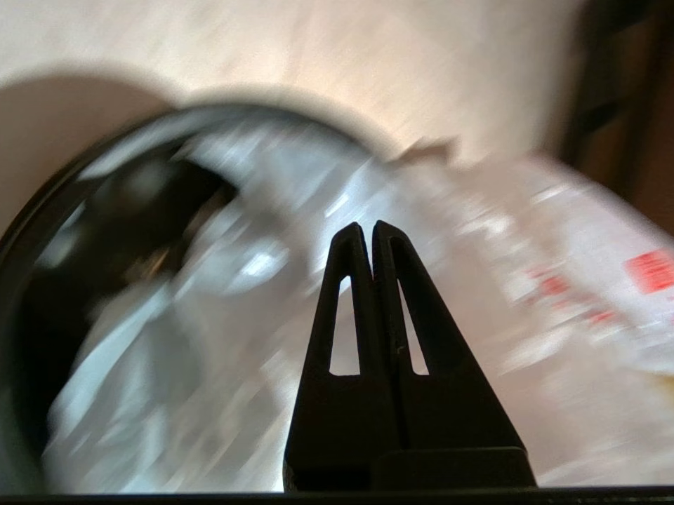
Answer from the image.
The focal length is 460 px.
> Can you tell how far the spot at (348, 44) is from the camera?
around 52.7 centimetres
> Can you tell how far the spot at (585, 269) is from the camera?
around 43.2 centimetres
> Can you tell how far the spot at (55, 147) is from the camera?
around 39.0 centimetres
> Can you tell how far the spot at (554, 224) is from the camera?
around 44.3 centimetres
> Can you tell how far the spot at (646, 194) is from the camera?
around 91.9 centimetres
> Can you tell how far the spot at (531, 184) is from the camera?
around 47.1 centimetres
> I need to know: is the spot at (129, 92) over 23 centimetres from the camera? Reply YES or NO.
YES
